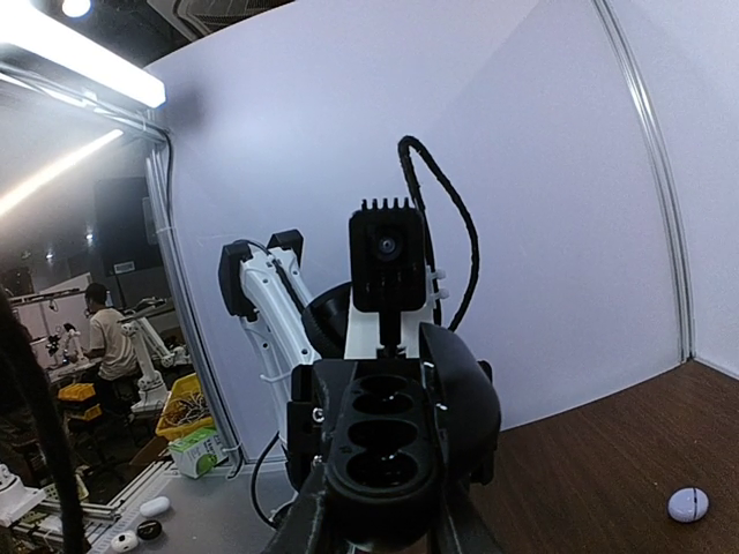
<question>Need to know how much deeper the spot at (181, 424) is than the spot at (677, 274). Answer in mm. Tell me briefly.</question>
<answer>By about 227 mm.</answer>
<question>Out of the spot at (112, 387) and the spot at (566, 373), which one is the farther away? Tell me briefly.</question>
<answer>The spot at (112, 387) is the more distant one.</answer>
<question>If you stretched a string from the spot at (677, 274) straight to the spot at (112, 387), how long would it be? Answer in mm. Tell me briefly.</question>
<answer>Roughly 3654 mm.</answer>
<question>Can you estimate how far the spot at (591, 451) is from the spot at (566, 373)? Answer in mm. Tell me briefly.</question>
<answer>I get 222 mm.</answer>
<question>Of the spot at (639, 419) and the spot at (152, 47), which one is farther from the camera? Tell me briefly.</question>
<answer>The spot at (152, 47), I'd say.</answer>
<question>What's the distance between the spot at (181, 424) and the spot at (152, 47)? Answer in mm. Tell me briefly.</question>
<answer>roughly 2794 mm</answer>
